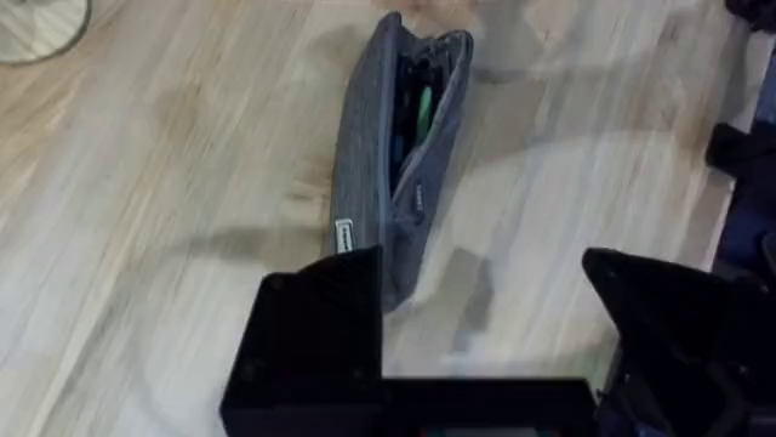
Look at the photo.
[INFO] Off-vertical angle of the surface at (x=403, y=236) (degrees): 33 degrees
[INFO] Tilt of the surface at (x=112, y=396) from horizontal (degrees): 0 degrees
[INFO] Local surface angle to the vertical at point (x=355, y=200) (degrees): 27 degrees
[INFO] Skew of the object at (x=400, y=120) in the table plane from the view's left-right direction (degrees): 80 degrees
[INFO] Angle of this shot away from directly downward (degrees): 11 degrees
